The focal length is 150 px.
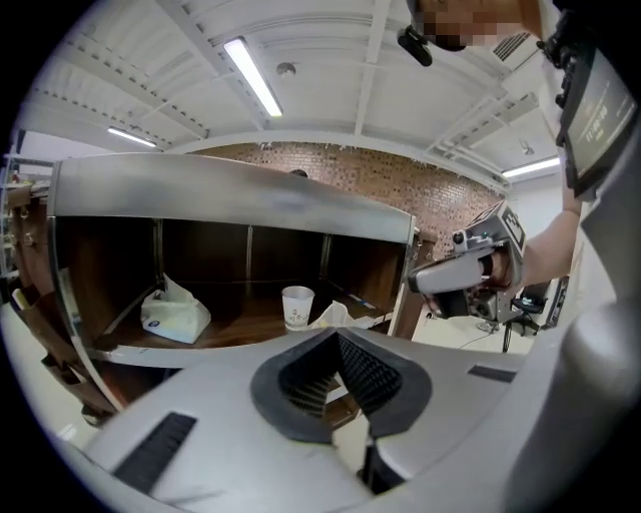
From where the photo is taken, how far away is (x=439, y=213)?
228.4 centimetres

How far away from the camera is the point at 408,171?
215.9cm

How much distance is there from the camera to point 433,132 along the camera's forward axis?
1.659 metres

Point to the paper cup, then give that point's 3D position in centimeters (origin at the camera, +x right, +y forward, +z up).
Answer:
[297,308], at (-6.5, 31.0, -11.2)

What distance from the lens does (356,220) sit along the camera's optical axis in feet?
0.868

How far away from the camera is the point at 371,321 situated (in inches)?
15.94

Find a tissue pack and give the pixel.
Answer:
[172, 312]

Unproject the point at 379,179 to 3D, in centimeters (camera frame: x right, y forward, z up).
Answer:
(80.1, 218.3, 119.9)

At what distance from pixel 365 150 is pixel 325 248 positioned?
222.2cm

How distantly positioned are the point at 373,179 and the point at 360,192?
30.7cm

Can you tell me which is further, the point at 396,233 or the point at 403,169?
the point at 403,169

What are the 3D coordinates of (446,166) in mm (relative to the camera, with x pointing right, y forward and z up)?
(2135, 2097, 1613)

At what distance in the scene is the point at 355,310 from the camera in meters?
0.463

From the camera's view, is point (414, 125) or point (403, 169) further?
point (403, 169)

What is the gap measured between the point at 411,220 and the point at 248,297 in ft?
1.766

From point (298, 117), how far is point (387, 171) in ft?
5.392

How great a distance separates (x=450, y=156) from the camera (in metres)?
1.983

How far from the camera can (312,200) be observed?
0.211m

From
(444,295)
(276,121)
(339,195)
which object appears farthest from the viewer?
(276,121)
